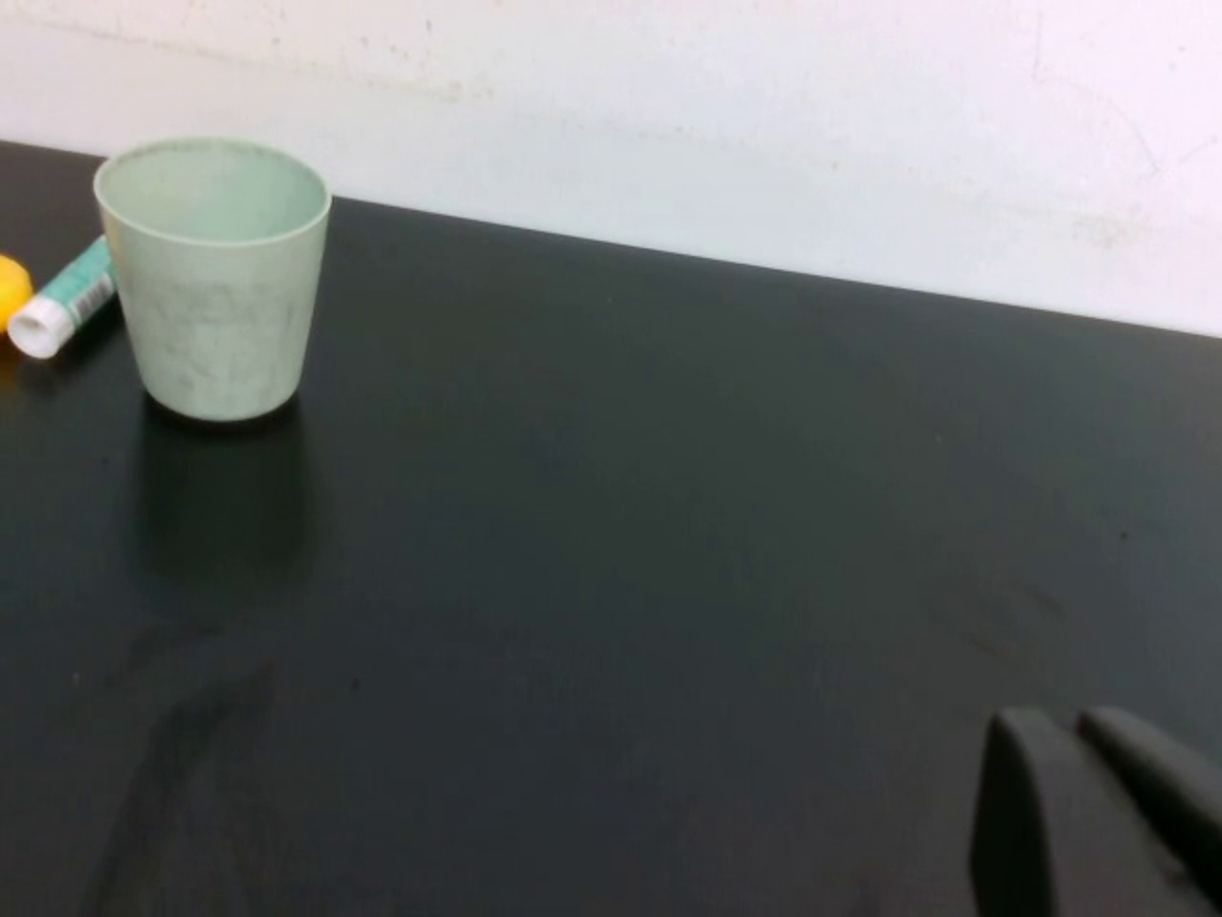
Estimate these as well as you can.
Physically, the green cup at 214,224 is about 4.3 inches in length.
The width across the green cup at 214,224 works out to 2.9 inches.
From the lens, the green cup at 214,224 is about 18.3 inches away.
